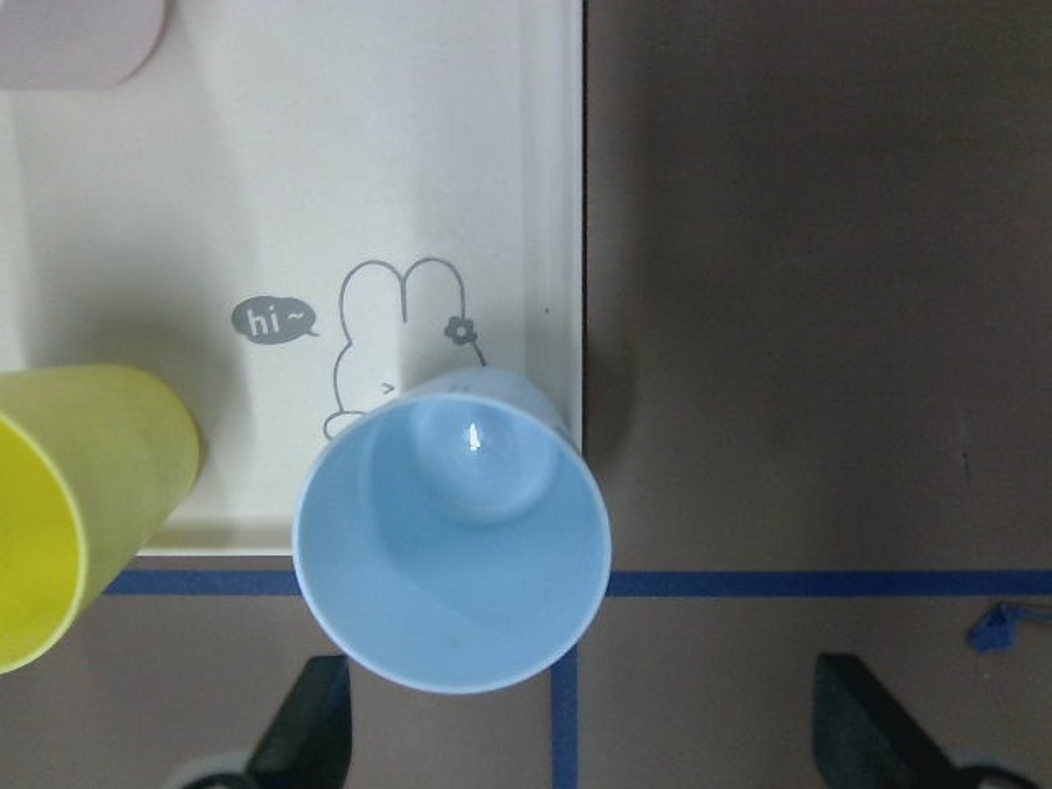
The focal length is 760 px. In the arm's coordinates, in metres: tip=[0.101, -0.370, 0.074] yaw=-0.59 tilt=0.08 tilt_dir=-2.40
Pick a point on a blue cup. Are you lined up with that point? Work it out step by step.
Blue cup: at (451, 530)
Where the gripper would land: (584, 615)
Gap right in the image ≈ -0.041 m
Gap up in the image ≈ -0.003 m
Image right, in the arm's axes = (cos(yaw), sin(yaw)) = (cos(-0.59), sin(-0.59)) = (0.831, -0.556)
Image up, in the arm's axes = (-sin(yaw), cos(yaw)) = (0.556, 0.831)
Move = gap right × image right + gap up × image up = -0.041 × (0.831, -0.556) + (-0.003) × (0.556, 0.831) = (-0.036, 0.020) m
Goal = tip + move = (0.101, -0.370) + (-0.036, 0.020) = (0.065, -0.350) m
Distance to move = √((-0.036)² + 0.020²) = 0.041 m
Lined up (within 0.02 m)? 0.041 ≥ 0.02, so no
